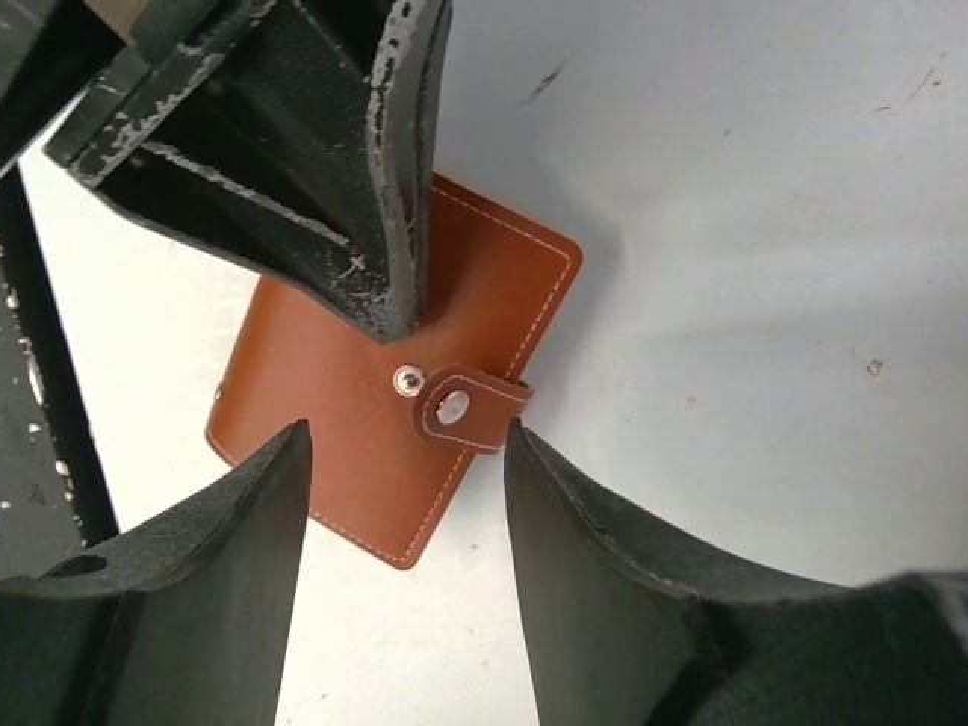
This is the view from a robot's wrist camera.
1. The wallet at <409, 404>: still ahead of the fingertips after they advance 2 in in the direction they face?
No.
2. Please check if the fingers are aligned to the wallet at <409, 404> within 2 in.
Yes.
